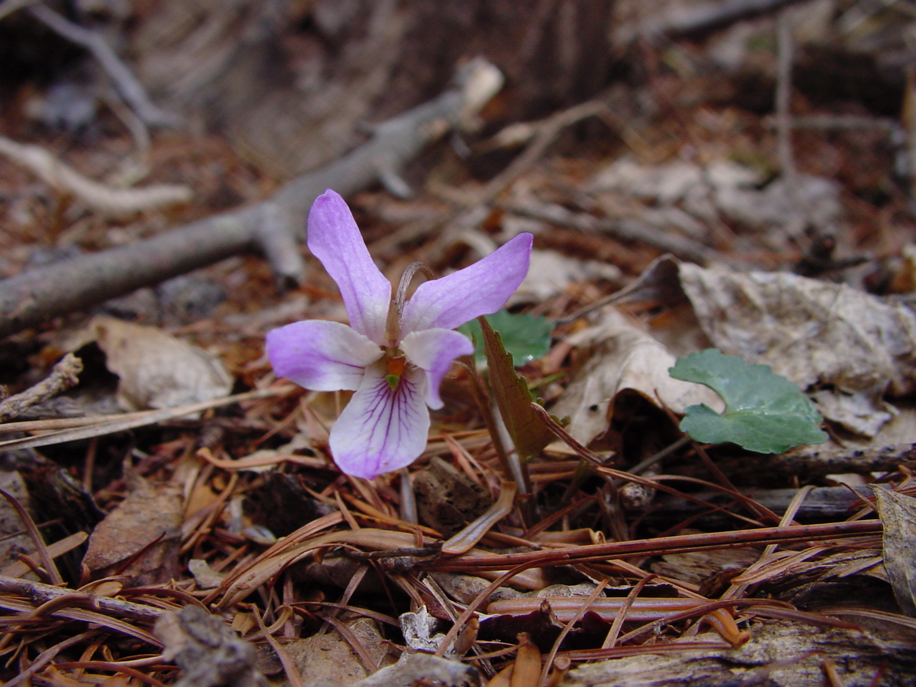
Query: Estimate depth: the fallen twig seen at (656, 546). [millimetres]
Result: 48 mm
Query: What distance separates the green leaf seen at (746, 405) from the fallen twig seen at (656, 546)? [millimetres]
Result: 15 mm
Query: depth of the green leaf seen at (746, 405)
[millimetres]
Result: 54 mm
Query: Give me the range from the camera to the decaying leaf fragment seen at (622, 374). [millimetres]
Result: 58 mm
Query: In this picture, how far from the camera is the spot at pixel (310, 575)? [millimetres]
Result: 51 mm
